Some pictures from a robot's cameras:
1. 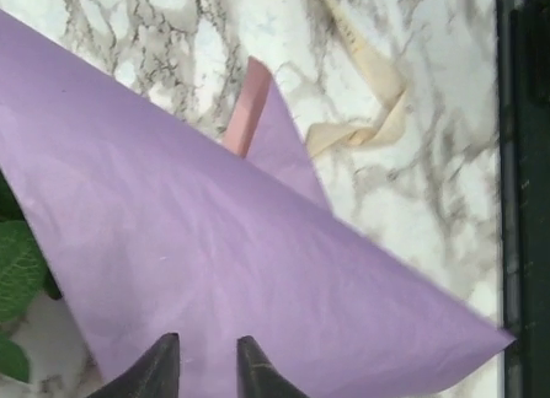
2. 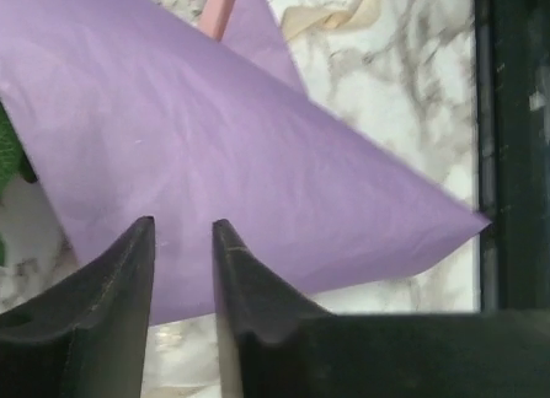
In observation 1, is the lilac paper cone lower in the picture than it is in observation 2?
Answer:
Yes.
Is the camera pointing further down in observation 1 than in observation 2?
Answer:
No.
